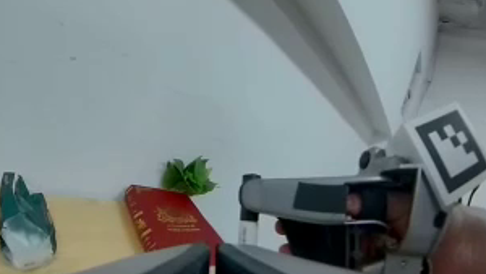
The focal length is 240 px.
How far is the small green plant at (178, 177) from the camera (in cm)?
72.0
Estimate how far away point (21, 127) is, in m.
0.404
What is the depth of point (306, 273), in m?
0.074
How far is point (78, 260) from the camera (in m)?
0.349
